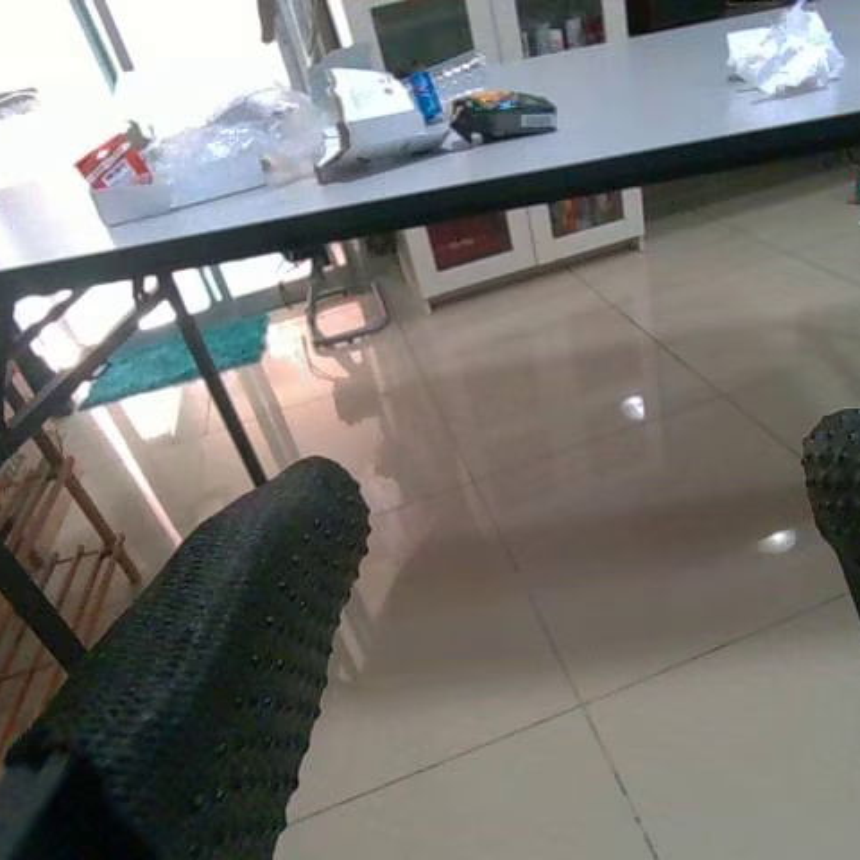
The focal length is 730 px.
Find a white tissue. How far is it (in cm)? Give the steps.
Pixel: (792, 54)
Endpoints: (739, 76), (830, 35)
Span in the image = sqrt((830 - 739)^2 + (76 - 35)^2) = 100 px
True span ≈ 7.8 cm
Distance from the camera = focal length * true span / span in the image = 730 * 7.8 / 100 = 56.9 cm
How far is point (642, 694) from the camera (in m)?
0.909
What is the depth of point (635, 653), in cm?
95.9
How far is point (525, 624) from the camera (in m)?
1.034
